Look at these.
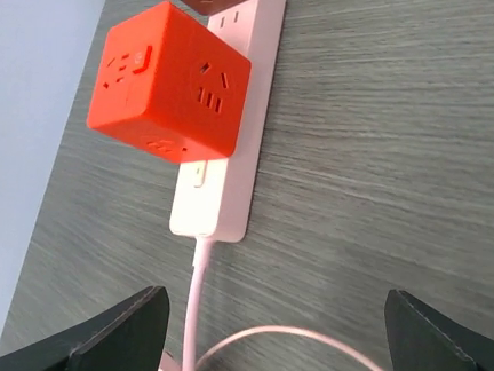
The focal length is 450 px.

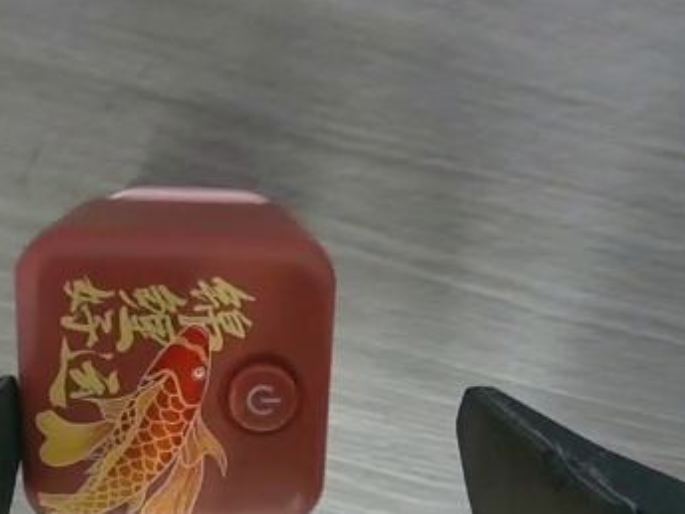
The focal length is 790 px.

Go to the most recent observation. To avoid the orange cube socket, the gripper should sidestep right.
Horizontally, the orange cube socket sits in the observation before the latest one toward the left.
